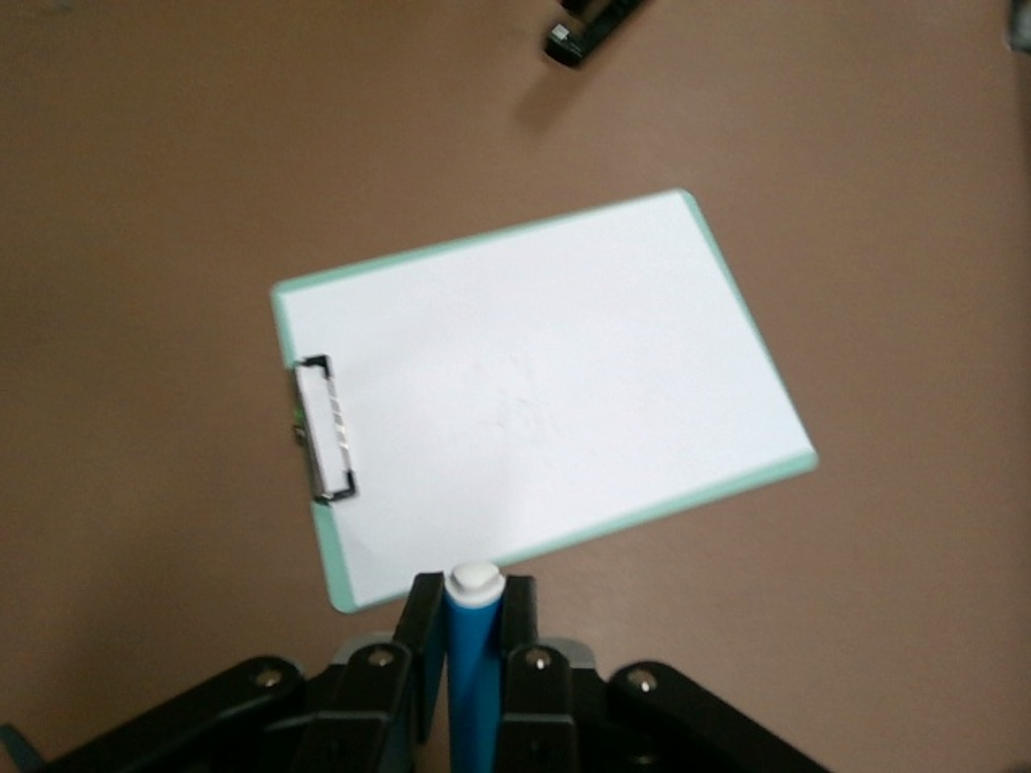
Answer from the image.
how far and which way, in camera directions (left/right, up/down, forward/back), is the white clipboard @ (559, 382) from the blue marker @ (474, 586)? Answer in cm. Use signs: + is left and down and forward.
[-3.7, -5.3, 25.3]
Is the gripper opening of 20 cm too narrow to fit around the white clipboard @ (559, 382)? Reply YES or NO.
YES
